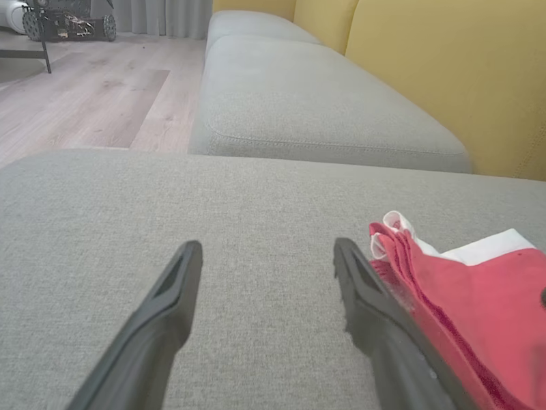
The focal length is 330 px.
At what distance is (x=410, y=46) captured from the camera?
1.01m

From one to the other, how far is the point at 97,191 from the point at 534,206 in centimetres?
49.2

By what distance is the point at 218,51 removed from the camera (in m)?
1.16

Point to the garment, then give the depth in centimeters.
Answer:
[484, 302], 20.2 centimeters

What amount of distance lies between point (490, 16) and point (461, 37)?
0.08 metres

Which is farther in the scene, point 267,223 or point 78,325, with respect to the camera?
point 267,223

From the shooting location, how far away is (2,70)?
5.996 ft

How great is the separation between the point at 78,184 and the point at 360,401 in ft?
1.06

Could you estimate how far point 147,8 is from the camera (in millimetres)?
3210

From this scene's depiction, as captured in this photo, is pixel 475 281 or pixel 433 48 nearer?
pixel 475 281

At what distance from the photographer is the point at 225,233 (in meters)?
0.28

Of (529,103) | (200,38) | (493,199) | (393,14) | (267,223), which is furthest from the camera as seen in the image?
(200,38)

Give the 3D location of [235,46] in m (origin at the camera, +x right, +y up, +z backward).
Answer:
(-0.134, 0.556, -1.185)

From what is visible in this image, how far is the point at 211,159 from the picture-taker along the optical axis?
42.8 centimetres

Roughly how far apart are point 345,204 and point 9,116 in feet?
5.10

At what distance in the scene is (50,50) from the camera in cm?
232.9

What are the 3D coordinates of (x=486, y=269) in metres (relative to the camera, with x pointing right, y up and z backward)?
(0.145, -0.044, -0.226)

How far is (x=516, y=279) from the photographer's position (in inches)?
8.46
